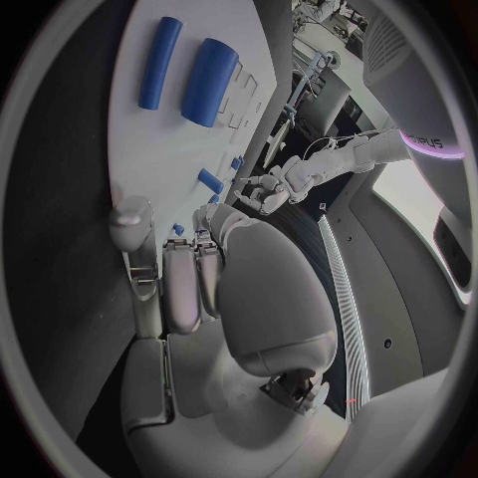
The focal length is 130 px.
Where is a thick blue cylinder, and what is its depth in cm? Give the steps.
Position in the image: (204, 176)
Endpoints: (199, 172), (222, 190)
Size in pixels = √((222 - 199)² + (190 - 172)²) = 29 px
Physical size ≈ 4.0 cm
Distance = focal length · physical size / size in pixels = 130 · 4.0 / 29 = 17.9 cm
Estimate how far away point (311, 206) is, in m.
3.12
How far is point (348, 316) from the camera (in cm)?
124.0
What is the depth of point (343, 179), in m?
2.38
